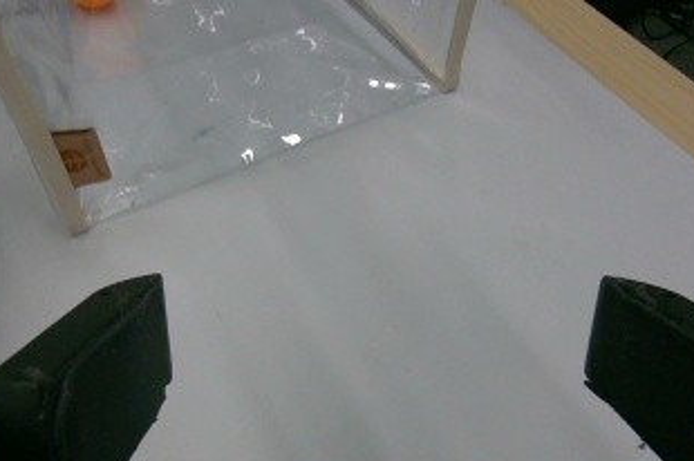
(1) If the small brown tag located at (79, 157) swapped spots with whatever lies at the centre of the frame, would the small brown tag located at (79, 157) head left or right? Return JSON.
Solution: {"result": "right"}
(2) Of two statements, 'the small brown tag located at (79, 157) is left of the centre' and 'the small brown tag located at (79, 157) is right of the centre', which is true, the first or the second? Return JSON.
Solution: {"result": "the first"}
